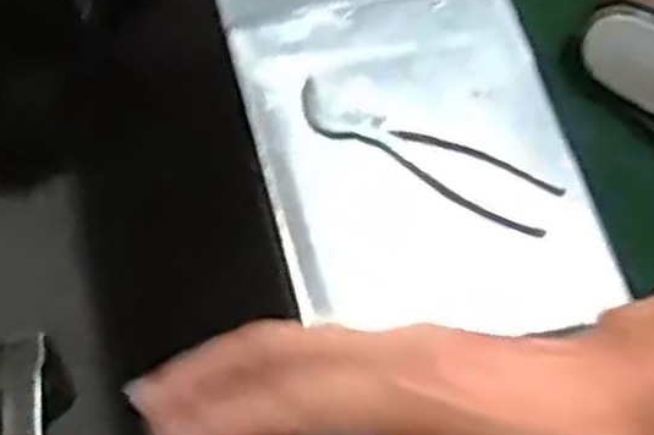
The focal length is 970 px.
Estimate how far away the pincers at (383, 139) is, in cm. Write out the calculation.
Opposite edges: (306, 78), (559, 197)
Physical span ≈ 20.0 cm
Span in the image = √((559 − 306)² + (197 − 78)²) = 280 px
Distance from the camera = focal length × physical span / span in the image = 970 × 20.0 / 280 = 69.3 cm
